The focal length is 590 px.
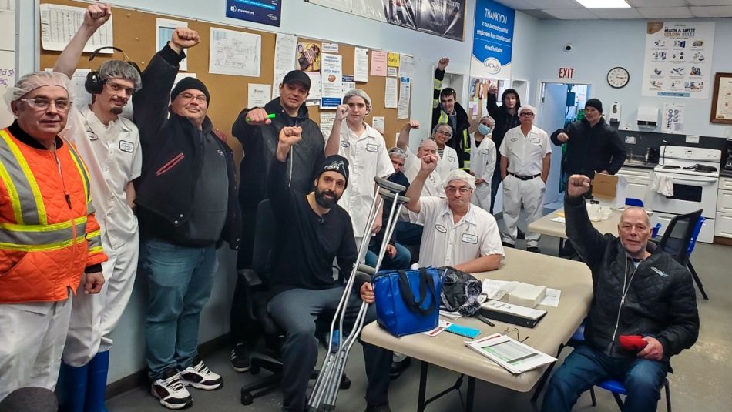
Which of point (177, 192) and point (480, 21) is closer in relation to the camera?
point (177, 192)

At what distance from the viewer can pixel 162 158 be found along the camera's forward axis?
2.86 metres

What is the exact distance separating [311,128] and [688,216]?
8.77 ft

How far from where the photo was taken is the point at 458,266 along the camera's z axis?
3250mm

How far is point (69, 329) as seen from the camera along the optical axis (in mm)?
2482

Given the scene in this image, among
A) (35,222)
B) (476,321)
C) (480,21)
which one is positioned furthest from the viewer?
(480,21)

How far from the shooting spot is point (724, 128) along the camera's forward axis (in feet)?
25.5

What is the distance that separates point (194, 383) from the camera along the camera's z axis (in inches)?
128

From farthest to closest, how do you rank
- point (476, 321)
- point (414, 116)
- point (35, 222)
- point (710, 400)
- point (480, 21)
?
point (480, 21) → point (414, 116) → point (710, 400) → point (476, 321) → point (35, 222)

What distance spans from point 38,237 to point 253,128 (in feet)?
5.07

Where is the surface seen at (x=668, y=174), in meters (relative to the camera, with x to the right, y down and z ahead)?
(3.91, -0.41, 7.61)

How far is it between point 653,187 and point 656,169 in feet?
0.91

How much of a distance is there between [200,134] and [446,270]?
1433 mm

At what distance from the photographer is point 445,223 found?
3.47 metres

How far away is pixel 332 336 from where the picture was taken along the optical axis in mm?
2758

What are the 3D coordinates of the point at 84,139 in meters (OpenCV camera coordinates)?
(-1.21, -0.29, 2.53)

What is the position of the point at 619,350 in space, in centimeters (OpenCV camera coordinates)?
(119, 67, 275)

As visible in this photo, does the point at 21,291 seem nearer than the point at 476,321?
Yes

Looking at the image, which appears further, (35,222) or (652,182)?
(652,182)

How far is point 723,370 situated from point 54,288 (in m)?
3.90

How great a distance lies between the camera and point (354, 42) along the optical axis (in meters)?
4.59

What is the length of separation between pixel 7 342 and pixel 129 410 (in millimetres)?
1101

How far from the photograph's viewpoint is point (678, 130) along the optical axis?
8055mm
